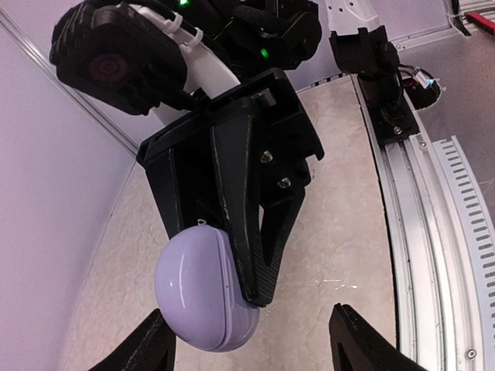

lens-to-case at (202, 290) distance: 9cm
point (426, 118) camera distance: 35cm
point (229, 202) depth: 11cm
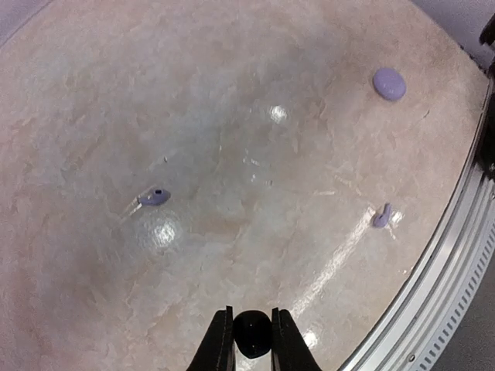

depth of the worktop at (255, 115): 30cm
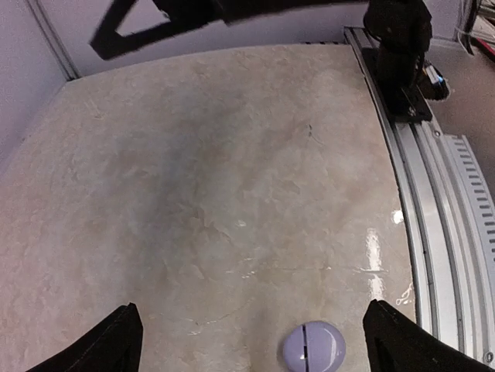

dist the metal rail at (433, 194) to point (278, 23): 46cm
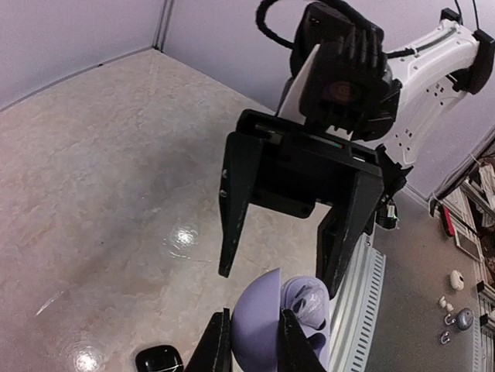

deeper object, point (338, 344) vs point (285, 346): point (338, 344)
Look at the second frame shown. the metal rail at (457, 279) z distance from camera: 28cm
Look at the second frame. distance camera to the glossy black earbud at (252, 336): 8cm
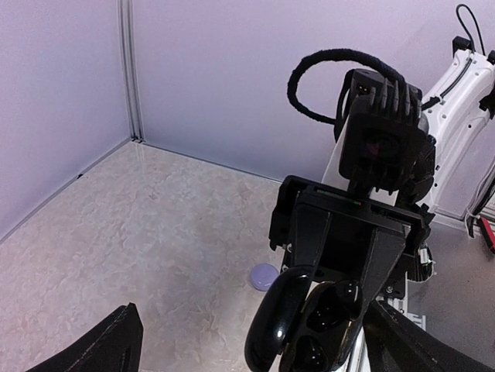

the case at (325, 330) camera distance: 10cm
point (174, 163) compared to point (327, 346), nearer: point (327, 346)
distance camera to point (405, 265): 15cm
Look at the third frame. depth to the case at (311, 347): 19cm
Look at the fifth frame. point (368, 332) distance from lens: 9cm
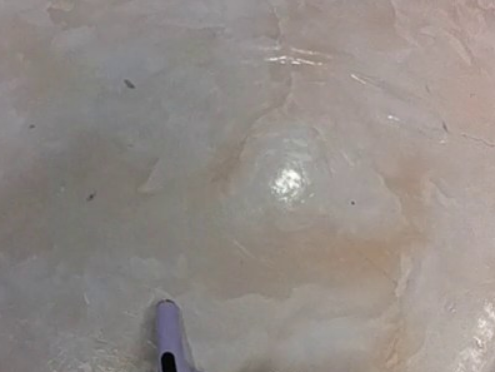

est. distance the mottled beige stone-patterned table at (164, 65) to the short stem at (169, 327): 9cm
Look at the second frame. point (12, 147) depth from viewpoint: 27cm
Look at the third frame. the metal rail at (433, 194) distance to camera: 26cm
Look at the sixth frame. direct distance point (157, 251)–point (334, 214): 5cm
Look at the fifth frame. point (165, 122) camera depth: 79cm
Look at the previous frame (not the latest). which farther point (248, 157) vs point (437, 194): point (248, 157)
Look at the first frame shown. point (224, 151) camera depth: 12cm
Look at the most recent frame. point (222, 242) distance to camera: 12cm
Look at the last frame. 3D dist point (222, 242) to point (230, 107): 5cm
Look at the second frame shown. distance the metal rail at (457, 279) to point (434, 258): 6cm
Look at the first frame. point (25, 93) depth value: 58cm
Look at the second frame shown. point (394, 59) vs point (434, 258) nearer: point (434, 258)
